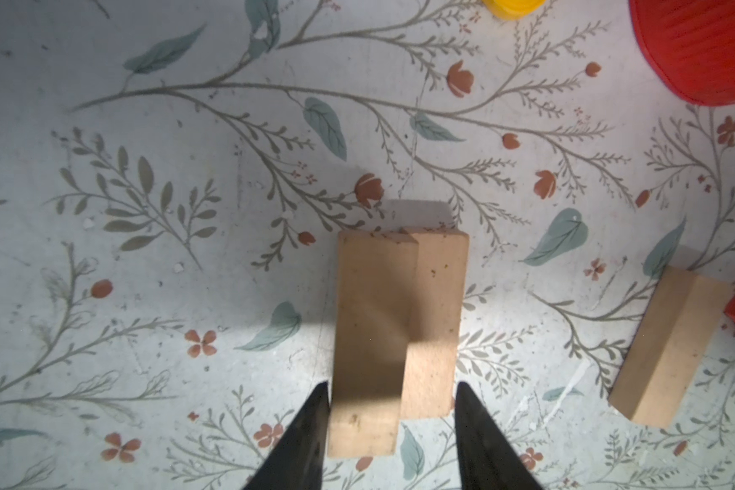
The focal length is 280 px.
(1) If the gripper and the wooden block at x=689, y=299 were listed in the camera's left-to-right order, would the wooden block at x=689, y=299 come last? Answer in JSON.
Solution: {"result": "yes"}
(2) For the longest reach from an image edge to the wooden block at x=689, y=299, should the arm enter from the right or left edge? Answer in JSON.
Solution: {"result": "left"}
